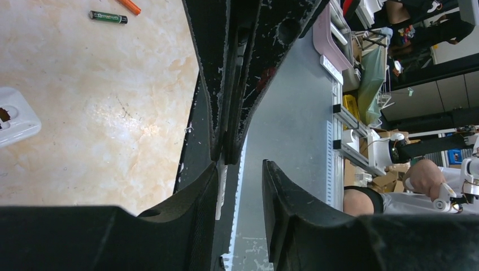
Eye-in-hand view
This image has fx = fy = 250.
The lateral offset of the dark green battery at [100, 16] from the gripper fingertips is 17.8 centimeters left.
The approach depth from the fingertips to the orange battery at [136, 11] is about 26.7 centimeters.
Relative to the end effector, the orange battery at [136, 11] falls on the left.
